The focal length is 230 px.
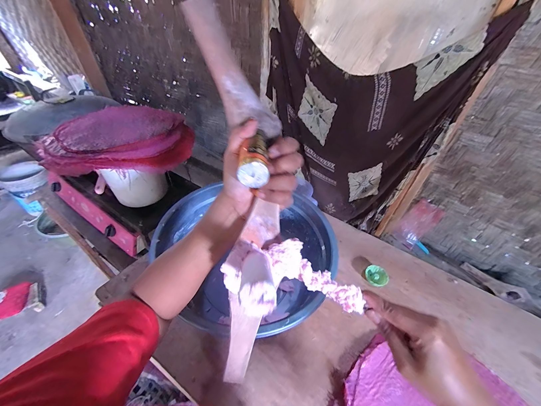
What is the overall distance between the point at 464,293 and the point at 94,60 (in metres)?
2.249

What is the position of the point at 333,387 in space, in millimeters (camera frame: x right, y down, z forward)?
(133, 389, 490)

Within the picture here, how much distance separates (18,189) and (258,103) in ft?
8.216

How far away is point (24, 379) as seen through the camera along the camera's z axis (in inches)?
7.34

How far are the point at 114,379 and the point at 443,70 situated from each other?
0.736 metres

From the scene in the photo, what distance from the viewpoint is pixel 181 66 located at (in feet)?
3.659

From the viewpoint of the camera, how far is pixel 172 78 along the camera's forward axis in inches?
46.34

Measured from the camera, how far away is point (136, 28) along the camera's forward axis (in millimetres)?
1186

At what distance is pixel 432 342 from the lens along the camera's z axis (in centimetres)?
23.4

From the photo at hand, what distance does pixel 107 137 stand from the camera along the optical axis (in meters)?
0.765

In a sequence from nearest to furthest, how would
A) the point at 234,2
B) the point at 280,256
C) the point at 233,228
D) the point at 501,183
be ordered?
the point at 280,256, the point at 233,228, the point at 501,183, the point at 234,2

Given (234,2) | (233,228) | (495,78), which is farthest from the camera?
(234,2)

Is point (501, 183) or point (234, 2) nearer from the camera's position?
point (501, 183)

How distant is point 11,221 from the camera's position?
1867mm

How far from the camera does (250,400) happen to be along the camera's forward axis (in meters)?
0.458

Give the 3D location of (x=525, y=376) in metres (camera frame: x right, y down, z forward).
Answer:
(0.591, 0.402, 0.537)

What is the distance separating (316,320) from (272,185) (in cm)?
45.7

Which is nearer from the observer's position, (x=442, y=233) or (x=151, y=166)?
(x=151, y=166)

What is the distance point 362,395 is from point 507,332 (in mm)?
455

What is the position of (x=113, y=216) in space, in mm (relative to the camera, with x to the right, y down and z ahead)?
(-606, 51, 898)

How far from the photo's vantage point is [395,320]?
0.257 m

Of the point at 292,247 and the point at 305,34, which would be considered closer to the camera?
the point at 292,247

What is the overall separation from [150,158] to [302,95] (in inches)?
19.34
